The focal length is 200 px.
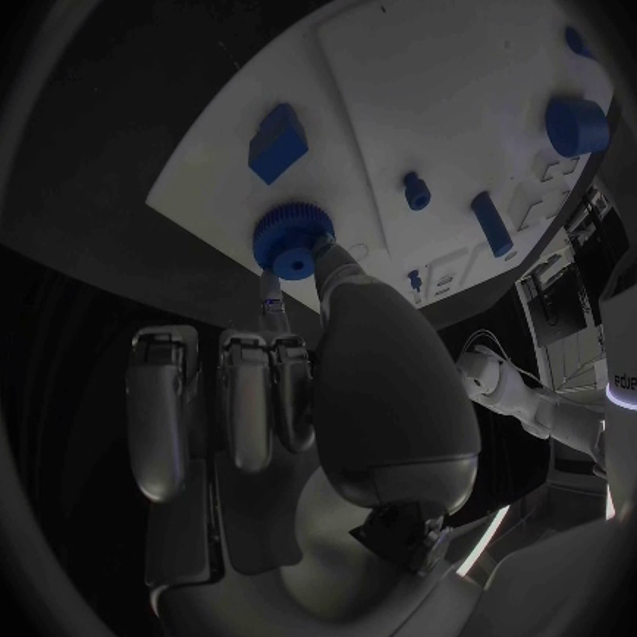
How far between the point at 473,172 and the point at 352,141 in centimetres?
8.3

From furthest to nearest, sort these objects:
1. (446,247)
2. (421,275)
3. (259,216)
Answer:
(421,275), (446,247), (259,216)

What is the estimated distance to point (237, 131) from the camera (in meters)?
0.072

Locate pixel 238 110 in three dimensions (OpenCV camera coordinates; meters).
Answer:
(-0.035, -0.074, 0.064)

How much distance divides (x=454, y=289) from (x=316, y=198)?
0.312 metres

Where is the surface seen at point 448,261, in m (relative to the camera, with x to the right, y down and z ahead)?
(0.155, -0.053, 0.201)

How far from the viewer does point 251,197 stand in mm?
106

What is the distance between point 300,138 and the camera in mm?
59

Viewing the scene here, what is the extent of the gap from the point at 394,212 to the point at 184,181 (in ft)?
0.424

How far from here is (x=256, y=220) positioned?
0.122 m

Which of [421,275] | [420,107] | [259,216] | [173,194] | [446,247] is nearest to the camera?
[420,107]

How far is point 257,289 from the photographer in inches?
8.00

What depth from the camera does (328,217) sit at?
0.122m

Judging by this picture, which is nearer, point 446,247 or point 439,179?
point 439,179

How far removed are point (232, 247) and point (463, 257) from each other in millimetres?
248

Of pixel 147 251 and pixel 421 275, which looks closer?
pixel 147 251

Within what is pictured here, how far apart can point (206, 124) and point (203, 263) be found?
0.105 m

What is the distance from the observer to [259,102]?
6.3 centimetres

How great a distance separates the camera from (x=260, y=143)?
63mm

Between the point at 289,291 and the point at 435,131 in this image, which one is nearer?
the point at 435,131

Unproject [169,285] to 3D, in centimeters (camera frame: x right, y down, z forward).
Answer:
(-14.7, -2.5, 16.0)

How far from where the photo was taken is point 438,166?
3.46 inches

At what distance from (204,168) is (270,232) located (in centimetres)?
5.0
